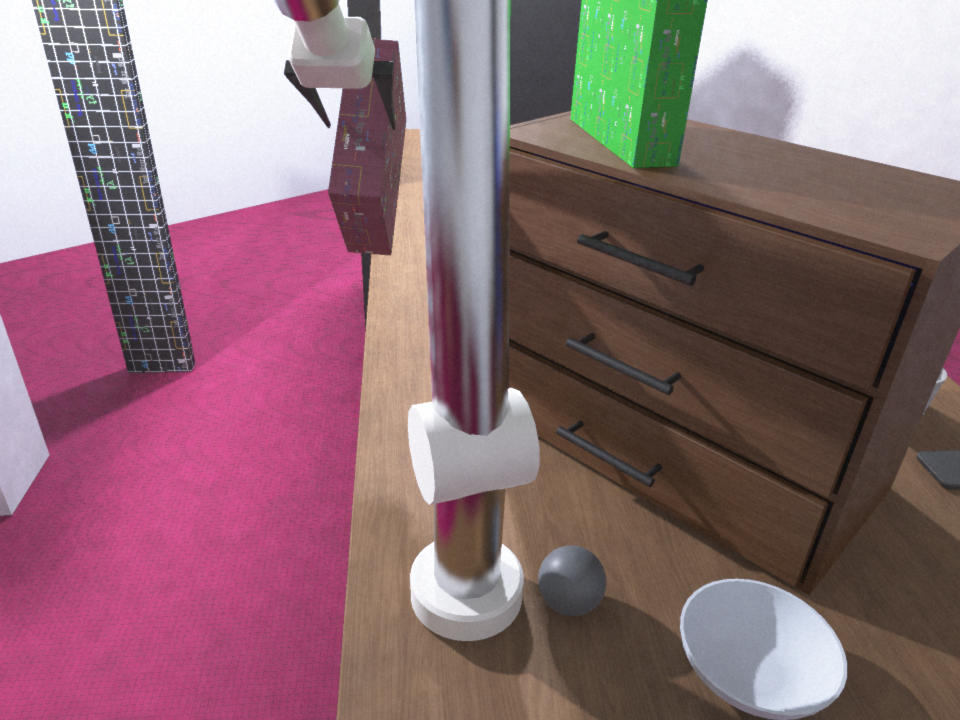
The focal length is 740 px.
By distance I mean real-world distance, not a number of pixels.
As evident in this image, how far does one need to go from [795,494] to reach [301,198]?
10.429 ft

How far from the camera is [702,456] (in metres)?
0.78

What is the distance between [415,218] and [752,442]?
41.91 inches

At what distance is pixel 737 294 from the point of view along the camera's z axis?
2.244ft

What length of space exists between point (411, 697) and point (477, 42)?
0.54m

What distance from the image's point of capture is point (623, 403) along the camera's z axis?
32.97 inches

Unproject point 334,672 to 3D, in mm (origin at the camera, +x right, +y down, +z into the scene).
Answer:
(-272, 584, 1380)

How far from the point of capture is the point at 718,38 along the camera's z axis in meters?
3.74

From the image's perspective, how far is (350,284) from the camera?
2.77 m

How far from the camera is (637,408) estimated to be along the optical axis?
830 mm

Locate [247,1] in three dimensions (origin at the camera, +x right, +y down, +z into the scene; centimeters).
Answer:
(-95.5, -147.2, 303.5)

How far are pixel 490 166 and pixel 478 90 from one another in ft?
0.17

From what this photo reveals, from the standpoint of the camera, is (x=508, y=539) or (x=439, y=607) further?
(x=508, y=539)

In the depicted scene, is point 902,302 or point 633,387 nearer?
point 902,302

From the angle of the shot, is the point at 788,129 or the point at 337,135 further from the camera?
the point at 788,129

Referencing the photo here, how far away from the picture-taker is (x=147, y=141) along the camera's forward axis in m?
1.88

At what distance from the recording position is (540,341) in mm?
892
